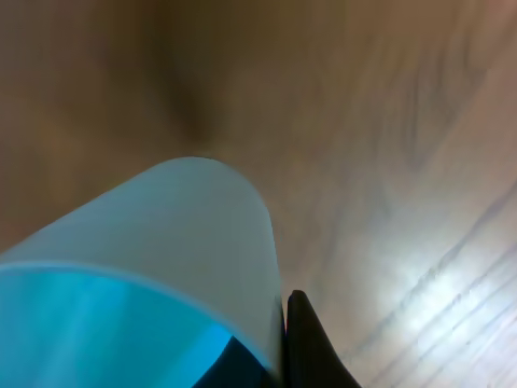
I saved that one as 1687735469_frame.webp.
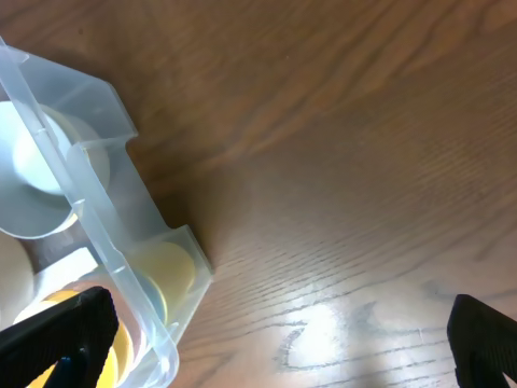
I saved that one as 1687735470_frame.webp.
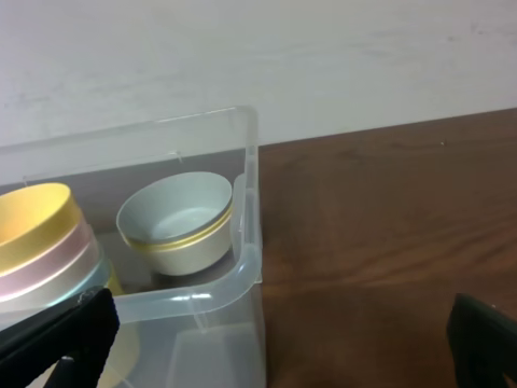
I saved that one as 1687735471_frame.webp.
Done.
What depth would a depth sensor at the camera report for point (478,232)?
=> 34.4 centimeters
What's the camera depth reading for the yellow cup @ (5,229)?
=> 24.2 centimeters
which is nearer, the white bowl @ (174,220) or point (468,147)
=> The white bowl @ (174,220)
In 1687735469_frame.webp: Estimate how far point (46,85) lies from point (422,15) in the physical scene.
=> 21.9 centimeters
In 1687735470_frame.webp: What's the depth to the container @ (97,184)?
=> 23.7 centimeters
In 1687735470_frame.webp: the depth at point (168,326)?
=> 23.9 centimeters
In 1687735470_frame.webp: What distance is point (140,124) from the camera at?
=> 35.5 centimeters
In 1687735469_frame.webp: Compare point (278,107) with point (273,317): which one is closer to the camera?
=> Point (273,317)
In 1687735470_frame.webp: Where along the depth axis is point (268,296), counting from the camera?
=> 35.7 centimeters
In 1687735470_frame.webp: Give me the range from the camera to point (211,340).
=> 38.3 centimeters
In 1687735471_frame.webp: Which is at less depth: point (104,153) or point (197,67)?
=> Point (104,153)
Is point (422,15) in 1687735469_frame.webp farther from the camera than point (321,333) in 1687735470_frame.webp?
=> No
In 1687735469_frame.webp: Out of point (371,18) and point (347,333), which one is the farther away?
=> Point (347,333)
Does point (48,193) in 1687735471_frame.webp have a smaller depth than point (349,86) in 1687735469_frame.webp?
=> No
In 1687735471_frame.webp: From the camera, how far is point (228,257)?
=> 37.4 centimeters
